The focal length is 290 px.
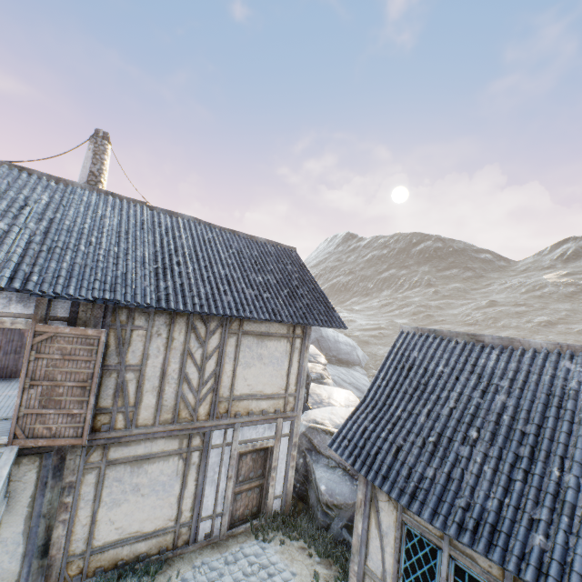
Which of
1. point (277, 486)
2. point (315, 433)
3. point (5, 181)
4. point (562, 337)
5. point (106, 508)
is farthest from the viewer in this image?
point (562, 337)

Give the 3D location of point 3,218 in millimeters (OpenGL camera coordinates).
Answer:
(-5853, 1470, -5918)

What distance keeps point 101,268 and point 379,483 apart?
23.1 ft

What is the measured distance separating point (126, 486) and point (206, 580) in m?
2.74

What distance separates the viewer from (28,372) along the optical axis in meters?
5.34

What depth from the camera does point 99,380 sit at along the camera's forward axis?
6.06 m

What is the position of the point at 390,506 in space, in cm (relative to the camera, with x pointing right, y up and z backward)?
(196, -425, -573)

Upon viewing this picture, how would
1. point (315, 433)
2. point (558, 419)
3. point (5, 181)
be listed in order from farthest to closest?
point (315, 433), point (5, 181), point (558, 419)

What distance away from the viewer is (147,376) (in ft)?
21.7

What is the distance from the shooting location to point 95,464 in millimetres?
6031

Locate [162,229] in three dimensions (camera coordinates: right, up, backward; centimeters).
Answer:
(-378, 180, -855)

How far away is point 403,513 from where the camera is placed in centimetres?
550

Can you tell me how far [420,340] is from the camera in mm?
7703

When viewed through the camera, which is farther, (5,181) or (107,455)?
(5,181)

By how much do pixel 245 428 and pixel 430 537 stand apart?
187 inches

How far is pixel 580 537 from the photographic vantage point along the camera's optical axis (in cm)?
369

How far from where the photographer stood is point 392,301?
255 ft

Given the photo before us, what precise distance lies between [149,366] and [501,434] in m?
7.10

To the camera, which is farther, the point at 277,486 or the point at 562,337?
the point at 562,337

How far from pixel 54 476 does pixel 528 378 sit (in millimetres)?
9281

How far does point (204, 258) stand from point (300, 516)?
7.99m

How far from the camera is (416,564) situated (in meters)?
5.19

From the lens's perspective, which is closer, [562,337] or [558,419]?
[558,419]
